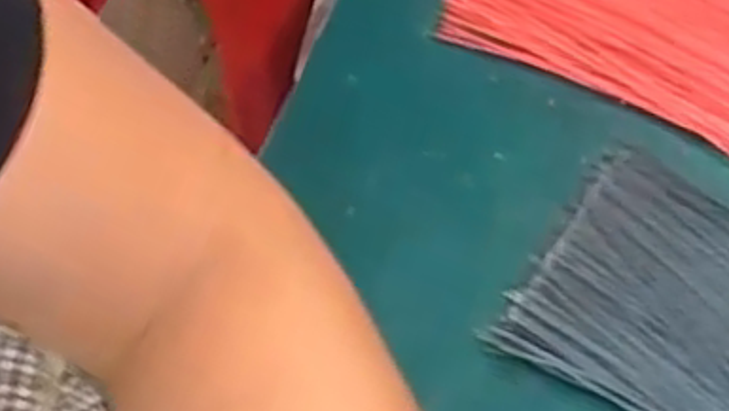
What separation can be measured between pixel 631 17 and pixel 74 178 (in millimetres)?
287

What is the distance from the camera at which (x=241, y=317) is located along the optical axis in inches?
12.11

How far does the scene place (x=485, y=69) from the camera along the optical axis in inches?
19.92

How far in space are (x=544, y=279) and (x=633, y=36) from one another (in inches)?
5.23

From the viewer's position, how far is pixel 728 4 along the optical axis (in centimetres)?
49.6

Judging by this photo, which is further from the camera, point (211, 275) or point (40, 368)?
point (40, 368)

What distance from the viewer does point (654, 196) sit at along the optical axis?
456 millimetres

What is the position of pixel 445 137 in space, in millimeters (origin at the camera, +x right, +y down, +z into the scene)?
(35, -29, 489)

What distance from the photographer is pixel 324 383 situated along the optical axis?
1.003 ft

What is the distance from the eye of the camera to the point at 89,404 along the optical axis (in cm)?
55.3

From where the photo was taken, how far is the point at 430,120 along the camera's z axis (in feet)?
1.620

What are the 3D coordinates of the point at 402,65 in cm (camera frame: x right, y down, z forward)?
(1.7, -6.1, 50.6)

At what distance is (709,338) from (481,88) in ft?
0.495

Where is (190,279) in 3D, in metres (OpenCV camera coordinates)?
(-0.044, 0.019, 0.308)

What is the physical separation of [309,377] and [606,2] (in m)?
0.269

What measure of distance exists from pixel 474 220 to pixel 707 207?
95 millimetres

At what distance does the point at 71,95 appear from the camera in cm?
30.0

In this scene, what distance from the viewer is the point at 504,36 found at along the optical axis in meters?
0.508

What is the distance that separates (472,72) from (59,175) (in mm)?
247
